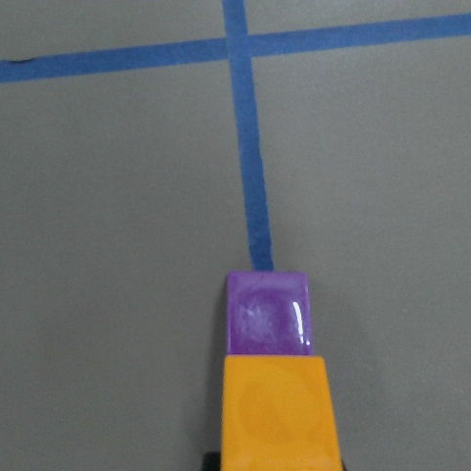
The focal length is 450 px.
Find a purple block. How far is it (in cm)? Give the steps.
Pixel: (268, 311)
Edges: (227, 314), (310, 314)
Span in the image = 310 - 227 = 83 px
Physical span ≈ 3.2 cm
Depth = focal length * physical span / span in the image = 450 * 3.2 / 83 = 17.3 cm
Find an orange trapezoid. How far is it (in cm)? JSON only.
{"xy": [281, 411], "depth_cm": 13.7}
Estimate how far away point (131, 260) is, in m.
0.196
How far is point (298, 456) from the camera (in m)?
0.129
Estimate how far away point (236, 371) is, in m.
0.145
